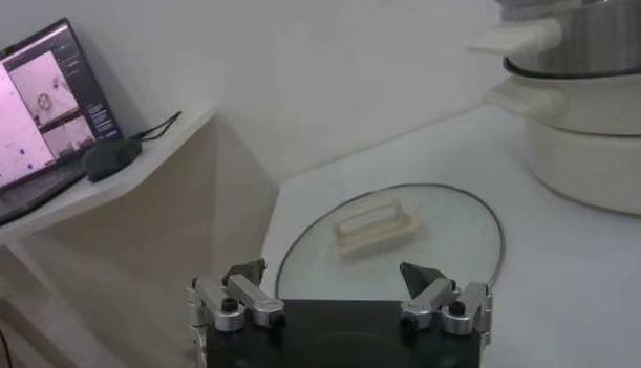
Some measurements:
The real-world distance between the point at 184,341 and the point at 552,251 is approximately 100.2 cm.
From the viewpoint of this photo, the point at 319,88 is 67.2 cm away.
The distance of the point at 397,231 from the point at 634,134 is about 22.9 cm.
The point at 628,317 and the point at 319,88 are 55.5 cm apart.
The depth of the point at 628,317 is 26.0 cm.
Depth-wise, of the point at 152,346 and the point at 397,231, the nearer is the point at 397,231.
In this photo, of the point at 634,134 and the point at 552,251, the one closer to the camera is the point at 634,134.
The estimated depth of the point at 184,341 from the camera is 100.8 cm.
